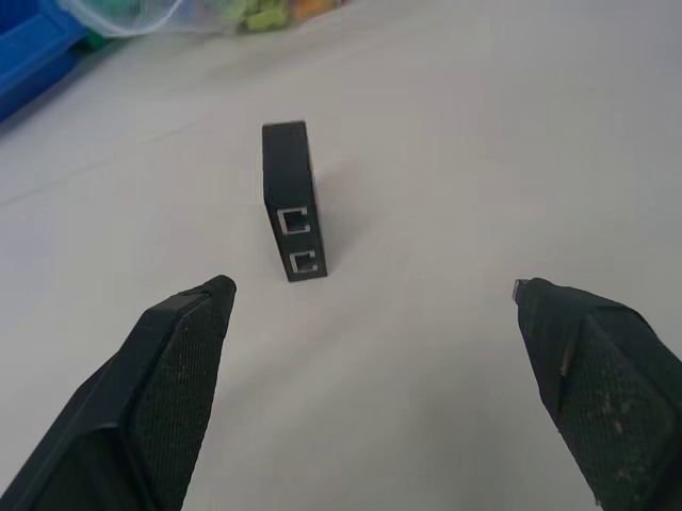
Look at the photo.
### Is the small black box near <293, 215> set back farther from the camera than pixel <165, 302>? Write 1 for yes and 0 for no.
1

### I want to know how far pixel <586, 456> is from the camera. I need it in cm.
7cm from the camera.

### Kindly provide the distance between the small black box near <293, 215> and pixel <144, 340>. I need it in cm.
I'd say 11cm.

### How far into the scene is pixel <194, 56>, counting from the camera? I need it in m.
I'd estimate 0.35m.

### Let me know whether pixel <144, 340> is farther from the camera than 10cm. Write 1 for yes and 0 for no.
0

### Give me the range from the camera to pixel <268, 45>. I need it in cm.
Depth: 34cm.

